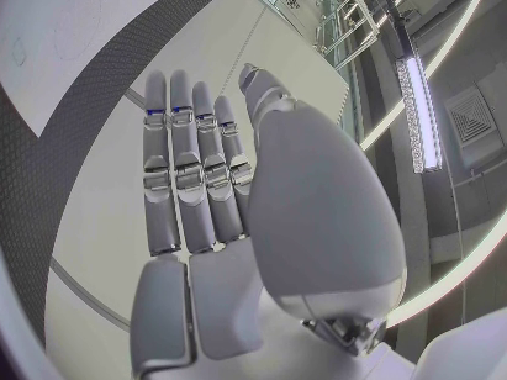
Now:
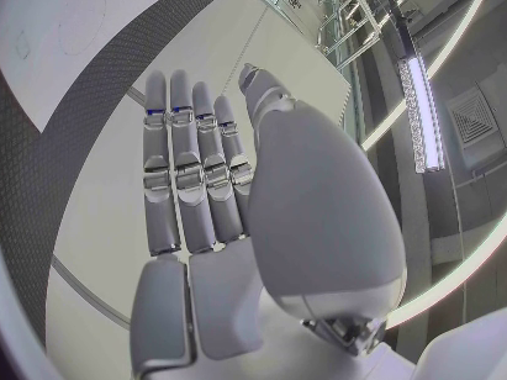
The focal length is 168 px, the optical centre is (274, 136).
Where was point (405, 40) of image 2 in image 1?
[402, 39]
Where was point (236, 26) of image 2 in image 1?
[234, 27]
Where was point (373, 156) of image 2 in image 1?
[372, 155]
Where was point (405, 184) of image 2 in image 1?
[403, 184]
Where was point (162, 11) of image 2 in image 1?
[158, 13]
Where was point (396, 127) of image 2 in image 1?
[395, 127]
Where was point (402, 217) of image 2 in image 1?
[401, 217]
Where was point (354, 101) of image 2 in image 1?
[353, 102]
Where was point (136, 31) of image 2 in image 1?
[132, 34]
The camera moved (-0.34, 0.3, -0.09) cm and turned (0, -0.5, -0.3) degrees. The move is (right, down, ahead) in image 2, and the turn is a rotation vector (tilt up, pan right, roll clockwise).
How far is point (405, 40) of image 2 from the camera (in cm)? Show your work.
Match in image 1: (402, 39)
Lens distortion: too large to triangulate
Estimated depth ~ 53.8 cm
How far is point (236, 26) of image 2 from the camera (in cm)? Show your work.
Match in image 1: (234, 27)
Lens distortion: too large to triangulate
Estimated depth ~ 123.6 cm
